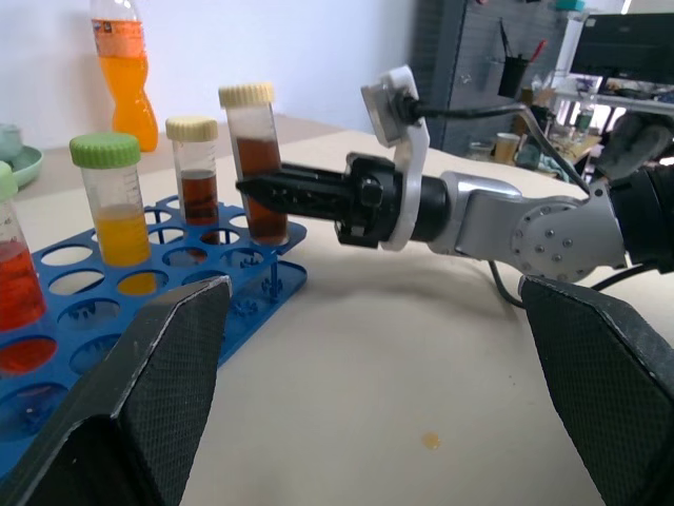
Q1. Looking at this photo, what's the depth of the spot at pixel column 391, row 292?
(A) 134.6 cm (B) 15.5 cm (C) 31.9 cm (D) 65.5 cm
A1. C

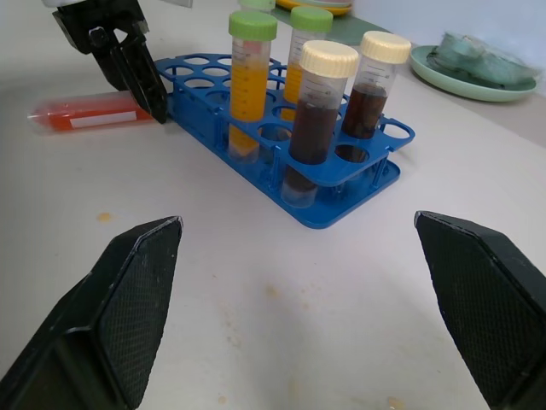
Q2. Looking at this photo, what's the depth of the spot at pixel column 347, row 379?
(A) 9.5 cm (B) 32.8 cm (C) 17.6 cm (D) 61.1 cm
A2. C

